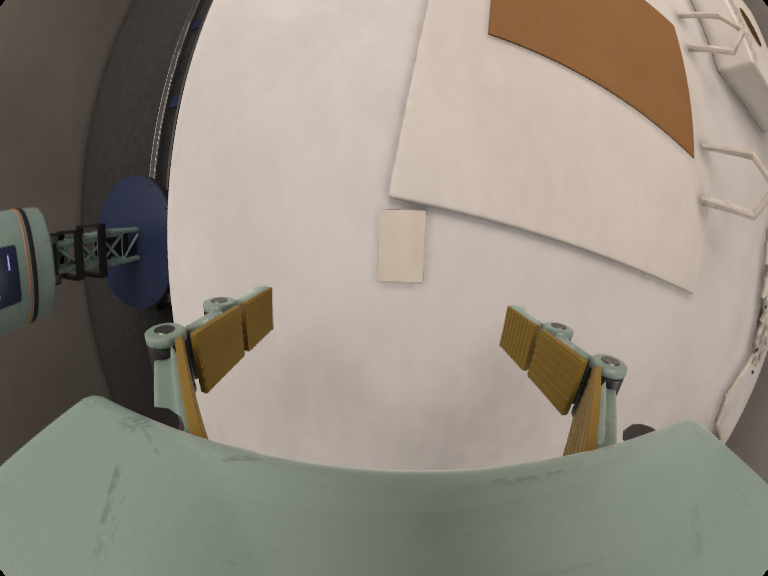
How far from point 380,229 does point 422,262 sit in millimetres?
51

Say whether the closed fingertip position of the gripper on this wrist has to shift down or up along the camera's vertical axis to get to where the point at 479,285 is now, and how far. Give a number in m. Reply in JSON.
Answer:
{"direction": "up", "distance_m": 0.025}

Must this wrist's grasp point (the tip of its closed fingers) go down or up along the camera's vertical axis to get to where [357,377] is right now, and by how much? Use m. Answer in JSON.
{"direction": "down", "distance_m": 0.076}

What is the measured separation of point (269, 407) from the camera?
316 millimetres

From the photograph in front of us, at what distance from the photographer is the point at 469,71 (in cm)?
22.1

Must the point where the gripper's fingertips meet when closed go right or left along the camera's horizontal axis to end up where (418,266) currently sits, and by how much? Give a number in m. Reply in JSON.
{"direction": "right", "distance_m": 0.029}

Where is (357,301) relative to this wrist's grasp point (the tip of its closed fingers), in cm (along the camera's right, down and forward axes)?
(-3.0, -0.9, 8.5)

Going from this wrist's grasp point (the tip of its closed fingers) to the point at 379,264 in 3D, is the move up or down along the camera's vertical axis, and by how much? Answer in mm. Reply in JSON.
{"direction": "up", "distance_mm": 44}

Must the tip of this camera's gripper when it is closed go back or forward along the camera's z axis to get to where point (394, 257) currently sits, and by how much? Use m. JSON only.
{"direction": "forward", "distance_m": 0.072}

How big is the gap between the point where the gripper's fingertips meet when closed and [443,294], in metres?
0.101

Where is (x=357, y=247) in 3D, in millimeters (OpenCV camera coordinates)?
(-25, -39, 271)

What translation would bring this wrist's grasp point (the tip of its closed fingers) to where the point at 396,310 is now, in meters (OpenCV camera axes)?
(0.008, 0.000, 0.087)

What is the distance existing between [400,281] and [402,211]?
6.7 cm

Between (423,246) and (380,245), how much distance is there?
0.041 metres

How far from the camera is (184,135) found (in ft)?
0.786

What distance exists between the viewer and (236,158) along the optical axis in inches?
9.81

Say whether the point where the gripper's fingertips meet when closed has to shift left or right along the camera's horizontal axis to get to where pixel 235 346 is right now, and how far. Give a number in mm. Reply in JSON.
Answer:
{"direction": "left", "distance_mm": 88}

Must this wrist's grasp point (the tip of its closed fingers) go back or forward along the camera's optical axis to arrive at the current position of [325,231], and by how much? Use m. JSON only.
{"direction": "forward", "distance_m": 0.069}

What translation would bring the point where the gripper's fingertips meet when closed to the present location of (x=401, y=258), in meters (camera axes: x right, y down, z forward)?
(0.012, -0.050, 0.072)

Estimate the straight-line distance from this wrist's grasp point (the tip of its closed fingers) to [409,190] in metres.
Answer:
0.124
